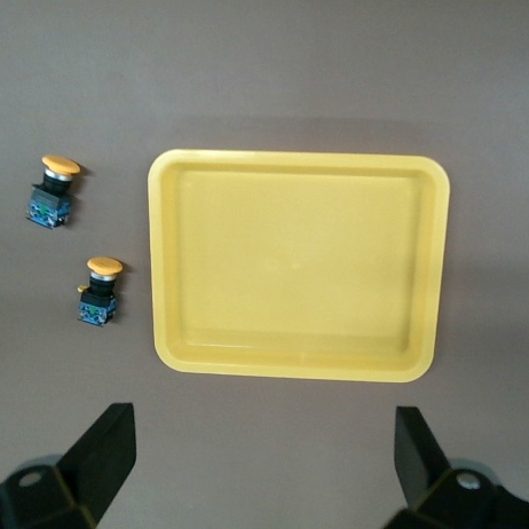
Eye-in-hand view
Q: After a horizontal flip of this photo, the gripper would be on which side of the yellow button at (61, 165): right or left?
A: left
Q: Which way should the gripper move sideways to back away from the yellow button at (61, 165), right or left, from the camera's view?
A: right
